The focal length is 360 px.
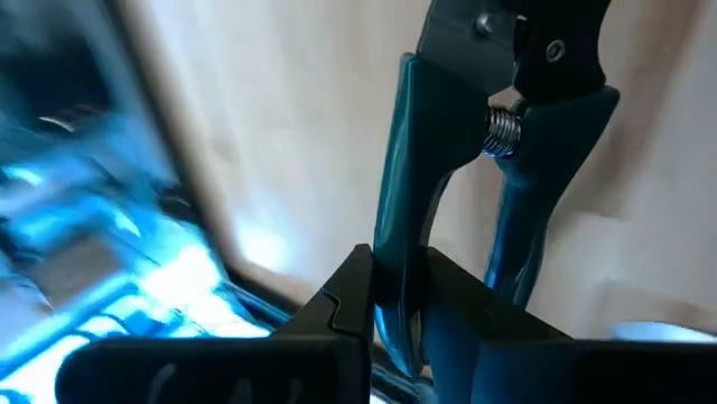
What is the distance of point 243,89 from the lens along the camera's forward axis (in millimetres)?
278

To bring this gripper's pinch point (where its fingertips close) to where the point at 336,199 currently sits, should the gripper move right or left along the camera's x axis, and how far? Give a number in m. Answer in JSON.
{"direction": "left", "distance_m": 0.029}

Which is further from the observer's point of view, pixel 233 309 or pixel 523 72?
pixel 233 309

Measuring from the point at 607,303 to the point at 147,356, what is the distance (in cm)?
23.1

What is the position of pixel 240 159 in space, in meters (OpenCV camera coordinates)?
(-0.109, -0.041, 0.328)

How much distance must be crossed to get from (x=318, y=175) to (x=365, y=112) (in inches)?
2.88

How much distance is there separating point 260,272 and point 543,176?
14.63 inches

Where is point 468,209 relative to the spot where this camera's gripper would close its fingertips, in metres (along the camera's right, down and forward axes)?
(0.055, -0.017, 0.109)

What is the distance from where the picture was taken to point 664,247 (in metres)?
0.168

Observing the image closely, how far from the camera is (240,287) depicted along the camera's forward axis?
0.476 meters

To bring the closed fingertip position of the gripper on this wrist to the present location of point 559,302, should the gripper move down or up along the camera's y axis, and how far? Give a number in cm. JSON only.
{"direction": "down", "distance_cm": 3.9}

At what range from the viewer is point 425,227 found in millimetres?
90

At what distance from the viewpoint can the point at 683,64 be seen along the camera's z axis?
0.437ft

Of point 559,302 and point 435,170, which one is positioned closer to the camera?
point 435,170

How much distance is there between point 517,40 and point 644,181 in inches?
4.99

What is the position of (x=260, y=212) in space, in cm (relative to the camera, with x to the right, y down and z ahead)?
(-9.7, 0.7, 35.3)

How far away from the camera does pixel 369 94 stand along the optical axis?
21.7 centimetres

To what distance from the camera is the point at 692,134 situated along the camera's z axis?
0.466ft

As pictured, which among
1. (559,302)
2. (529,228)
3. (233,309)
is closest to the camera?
(529,228)

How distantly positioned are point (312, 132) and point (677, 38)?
0.198 metres

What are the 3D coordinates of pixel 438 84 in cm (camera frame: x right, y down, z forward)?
(1.7, -2.6, 7.7)

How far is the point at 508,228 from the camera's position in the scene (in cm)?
10.4

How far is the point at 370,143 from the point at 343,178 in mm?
42

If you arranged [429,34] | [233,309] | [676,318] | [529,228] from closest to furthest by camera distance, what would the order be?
[429,34] < [529,228] < [676,318] < [233,309]

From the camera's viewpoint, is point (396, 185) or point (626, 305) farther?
point (626, 305)

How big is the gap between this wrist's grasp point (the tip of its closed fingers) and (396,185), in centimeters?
3.4

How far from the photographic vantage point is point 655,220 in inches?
6.47
